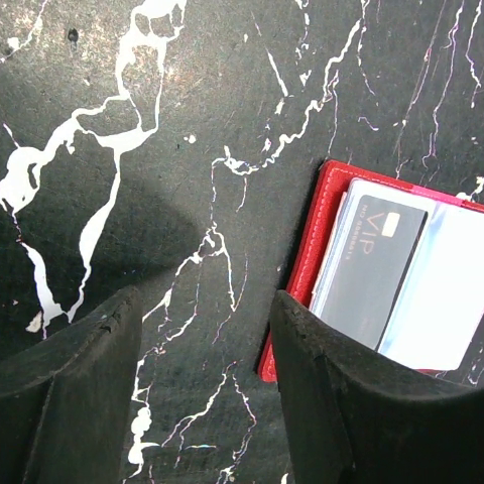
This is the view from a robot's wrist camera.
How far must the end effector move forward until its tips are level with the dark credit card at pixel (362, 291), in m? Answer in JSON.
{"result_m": 0.032}
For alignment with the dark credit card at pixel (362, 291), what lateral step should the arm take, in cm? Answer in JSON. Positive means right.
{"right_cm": 7.4}
